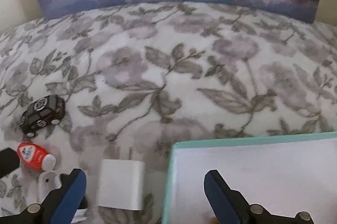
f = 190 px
The white charger plug near (120, 186) less wide than 86 mm? Return a boolean.
Answer:
true
Which is more close to camera, the white charger plug near (120, 186) or the black toy car near (43, 113)?
Answer:
the white charger plug
